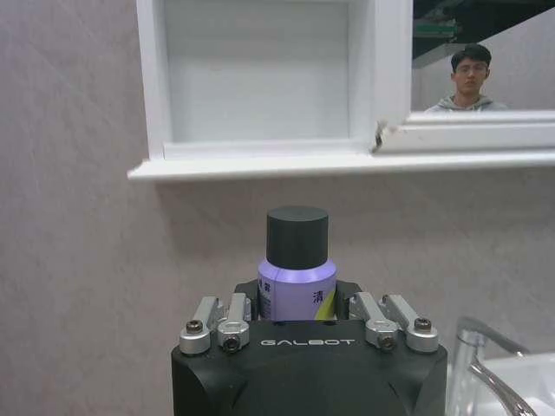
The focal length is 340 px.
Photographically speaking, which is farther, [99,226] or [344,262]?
[344,262]

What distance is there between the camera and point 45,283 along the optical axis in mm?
485

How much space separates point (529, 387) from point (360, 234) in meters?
0.428

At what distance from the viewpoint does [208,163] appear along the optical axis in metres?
0.401

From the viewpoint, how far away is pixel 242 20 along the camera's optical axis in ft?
1.554

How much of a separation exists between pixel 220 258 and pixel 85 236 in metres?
0.196

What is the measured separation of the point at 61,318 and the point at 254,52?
481 millimetres

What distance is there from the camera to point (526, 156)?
1.458 feet

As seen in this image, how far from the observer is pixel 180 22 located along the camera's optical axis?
0.461 meters

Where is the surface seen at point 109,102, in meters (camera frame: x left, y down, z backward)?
(0.233, -0.150, -0.465)

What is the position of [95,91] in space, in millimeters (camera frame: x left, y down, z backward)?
(250, -164, -461)

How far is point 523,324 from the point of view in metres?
0.617

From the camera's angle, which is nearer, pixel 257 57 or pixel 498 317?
pixel 257 57

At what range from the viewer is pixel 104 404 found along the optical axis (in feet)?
1.733

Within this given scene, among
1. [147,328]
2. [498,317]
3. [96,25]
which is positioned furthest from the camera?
[498,317]

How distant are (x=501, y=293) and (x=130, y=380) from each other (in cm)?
64.5

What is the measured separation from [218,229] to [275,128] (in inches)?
6.74

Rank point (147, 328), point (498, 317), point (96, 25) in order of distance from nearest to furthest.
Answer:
point (96, 25), point (147, 328), point (498, 317)

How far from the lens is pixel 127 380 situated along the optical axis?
20.70 inches

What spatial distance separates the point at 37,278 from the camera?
0.483m

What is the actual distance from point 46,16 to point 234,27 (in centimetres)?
24.5

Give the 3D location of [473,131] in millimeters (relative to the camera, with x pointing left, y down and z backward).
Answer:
(-249, -102, -428)
